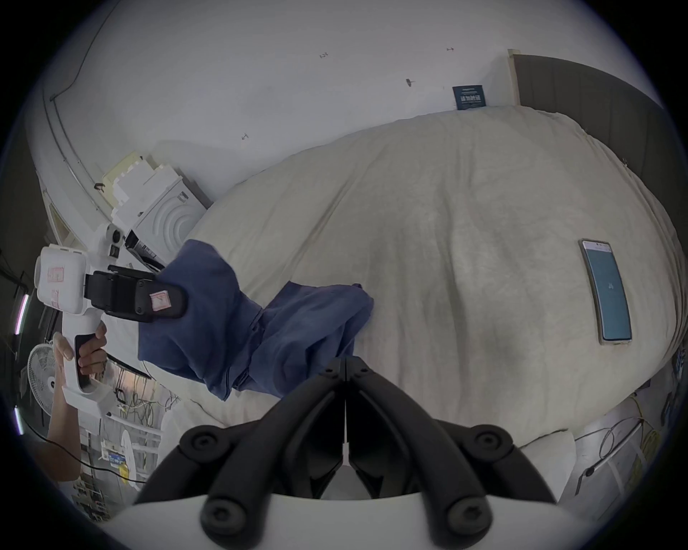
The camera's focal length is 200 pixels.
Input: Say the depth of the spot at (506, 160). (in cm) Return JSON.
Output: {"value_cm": 30.8}
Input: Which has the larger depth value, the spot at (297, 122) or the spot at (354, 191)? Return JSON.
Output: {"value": "spot at (297, 122)"}
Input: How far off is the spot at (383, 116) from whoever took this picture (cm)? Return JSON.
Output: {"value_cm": 83.7}
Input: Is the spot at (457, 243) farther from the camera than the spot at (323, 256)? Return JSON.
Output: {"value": false}
